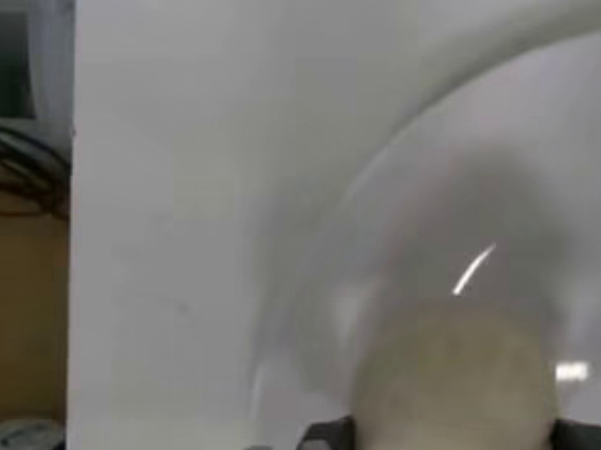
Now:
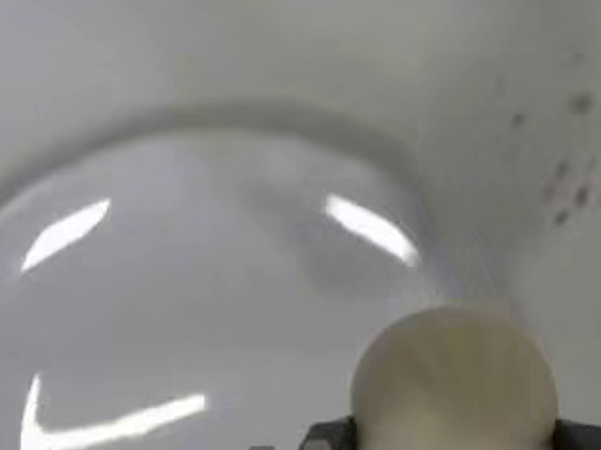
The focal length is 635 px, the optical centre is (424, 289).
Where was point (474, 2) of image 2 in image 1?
out of view
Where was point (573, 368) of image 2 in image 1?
out of view
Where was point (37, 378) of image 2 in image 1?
hidden
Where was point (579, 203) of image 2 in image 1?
out of view
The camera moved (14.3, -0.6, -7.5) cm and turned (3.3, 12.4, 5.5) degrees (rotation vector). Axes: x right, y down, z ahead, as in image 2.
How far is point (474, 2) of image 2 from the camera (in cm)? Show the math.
Same point in image 1: out of view, so can't triangulate
Depth by eye ≈ 37.3 cm
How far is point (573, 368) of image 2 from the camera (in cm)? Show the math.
Same point in image 1: out of view, so can't triangulate
Depth by eye ≈ 38.5 cm
